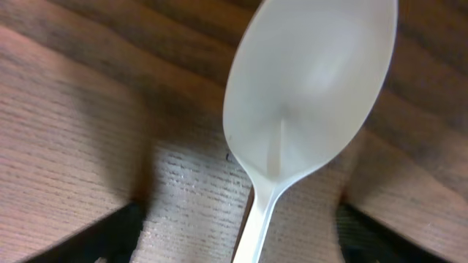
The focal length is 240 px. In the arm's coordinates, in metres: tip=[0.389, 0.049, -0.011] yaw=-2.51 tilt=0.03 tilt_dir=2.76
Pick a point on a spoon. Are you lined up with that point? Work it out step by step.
Spoon: pixel (309, 69)
Spot straight below the gripper: (233, 211)
Offset right in the picture ≈ 0.021 m
Offset up in the picture ≈ 0.059 m
Picture right, in the arm's axes = (cos(yaw), sin(yaw)) = (cos(-2.51), sin(-2.51)) = (-0.807, -0.590)
Picture up, in the arm's axes = (-sin(yaw), cos(yaw)) = (0.590, -0.807)
Move = offset right · picture right + offset up · picture up = 0.021 · (-0.807, -0.590) + 0.059 · (0.590, -0.807) = (0.018, -0.060) m
New position = tip + move = (0.389, 0.049) + (0.018, -0.060) = (0.407, -0.011) m
Length of the move = √(0.018² + (-0.060)²) = 0.063 m
Lined up (within 0.02 m)? 0.063 ≥ 0.02, so no
